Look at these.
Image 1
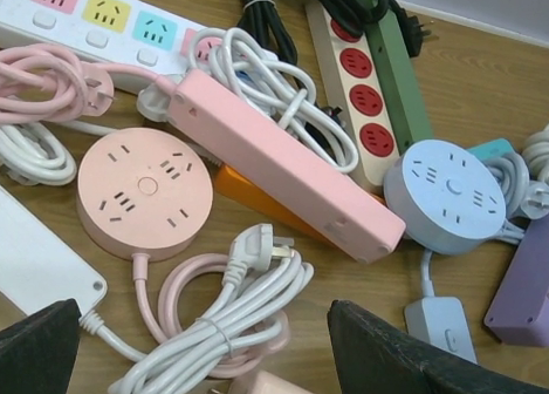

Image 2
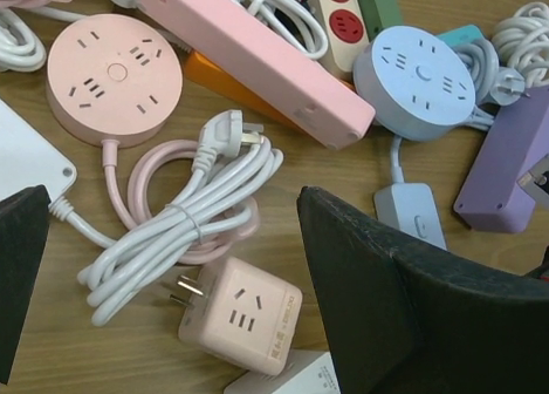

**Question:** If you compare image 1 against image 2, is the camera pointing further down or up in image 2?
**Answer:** down

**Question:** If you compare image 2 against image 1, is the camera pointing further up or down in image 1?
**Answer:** up

